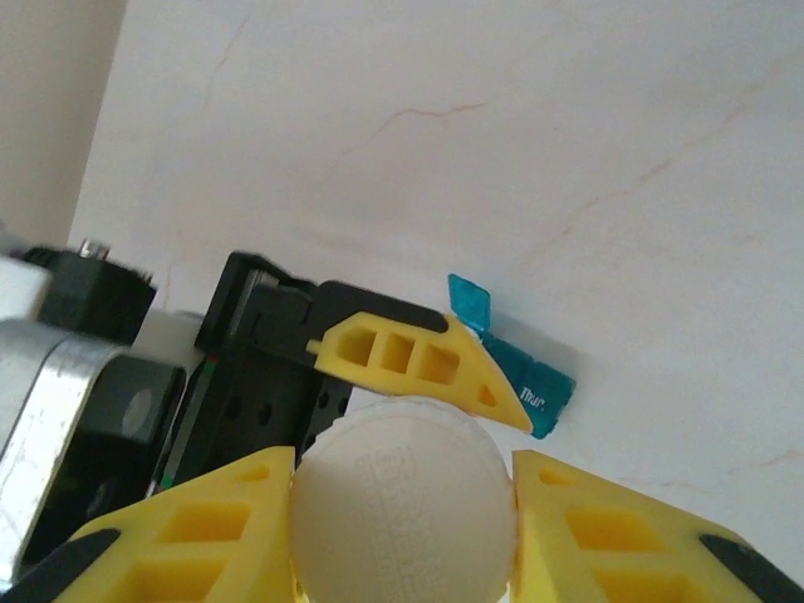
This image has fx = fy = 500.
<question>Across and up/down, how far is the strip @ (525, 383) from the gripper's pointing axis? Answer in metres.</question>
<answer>Right: 0.071 m, down: 0.100 m</answer>
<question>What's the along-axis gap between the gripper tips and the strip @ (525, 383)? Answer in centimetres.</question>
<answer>16.8 cm</answer>
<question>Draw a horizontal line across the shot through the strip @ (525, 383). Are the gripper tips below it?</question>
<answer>Yes</answer>
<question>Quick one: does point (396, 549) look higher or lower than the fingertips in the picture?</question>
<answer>Lower</answer>
